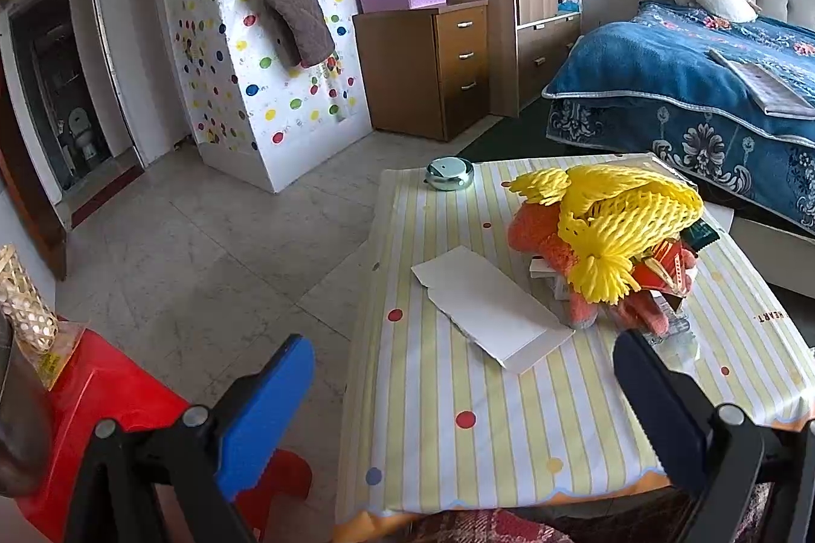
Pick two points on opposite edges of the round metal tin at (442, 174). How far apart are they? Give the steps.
Physical span ≈ 6.9 cm
Edge pixels: (424, 174), (473, 174)
Apparent span = 473 - 424 = 49 px
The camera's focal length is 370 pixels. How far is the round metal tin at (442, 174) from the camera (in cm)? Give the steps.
Depth = focal length * physical span / apparent span = 370 * 6.9 / 49 = 52.1 cm
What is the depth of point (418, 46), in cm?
133.9
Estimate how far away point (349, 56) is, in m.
1.46
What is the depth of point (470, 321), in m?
0.34
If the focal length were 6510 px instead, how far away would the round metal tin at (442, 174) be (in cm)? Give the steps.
Depth = focal length * physical span / apparent span = 6510 * 6.9 / 49 = 916.7 cm
